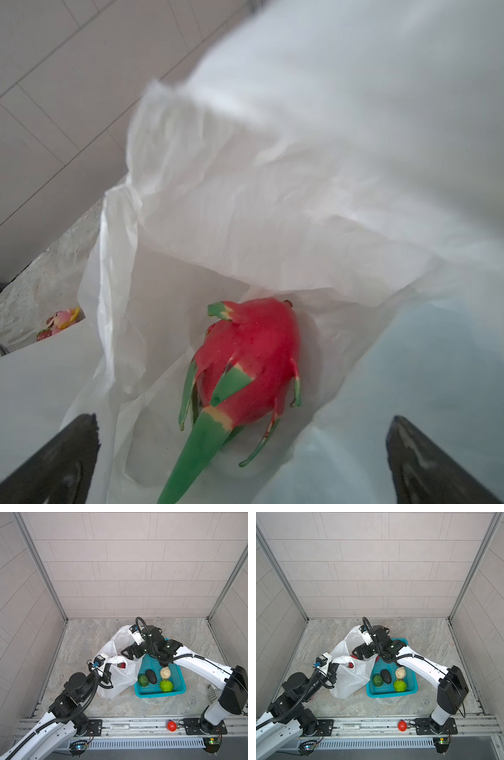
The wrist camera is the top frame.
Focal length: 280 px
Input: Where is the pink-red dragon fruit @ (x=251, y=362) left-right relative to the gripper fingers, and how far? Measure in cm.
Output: Right 0.8 centimeters
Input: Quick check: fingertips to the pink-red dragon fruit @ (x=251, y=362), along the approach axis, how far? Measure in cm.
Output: 11.3 centimeters
